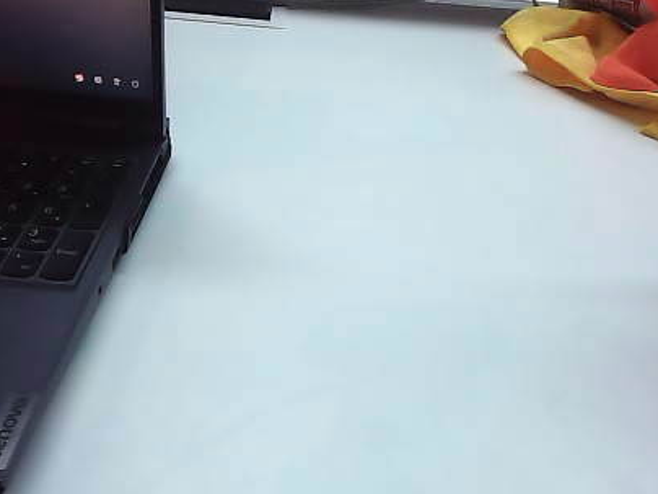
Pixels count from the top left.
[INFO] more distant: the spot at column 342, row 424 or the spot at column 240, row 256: spot at column 240, row 256
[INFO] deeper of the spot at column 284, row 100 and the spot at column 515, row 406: spot at column 284, row 100
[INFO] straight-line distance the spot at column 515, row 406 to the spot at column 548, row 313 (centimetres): 7
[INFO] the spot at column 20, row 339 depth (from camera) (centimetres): 28
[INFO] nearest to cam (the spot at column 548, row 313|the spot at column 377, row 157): spot at column 548, row 313
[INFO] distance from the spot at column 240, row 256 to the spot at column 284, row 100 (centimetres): 20
